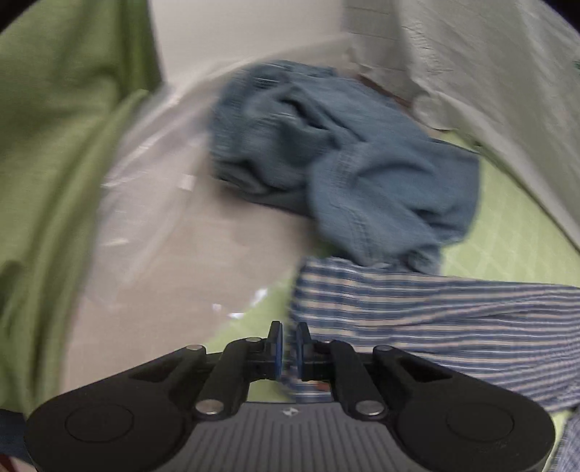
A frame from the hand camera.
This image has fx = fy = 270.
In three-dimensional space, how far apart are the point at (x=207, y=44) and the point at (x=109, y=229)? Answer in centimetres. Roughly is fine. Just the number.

26

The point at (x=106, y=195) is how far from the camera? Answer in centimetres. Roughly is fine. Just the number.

22

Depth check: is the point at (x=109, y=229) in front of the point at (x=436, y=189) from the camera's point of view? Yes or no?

yes

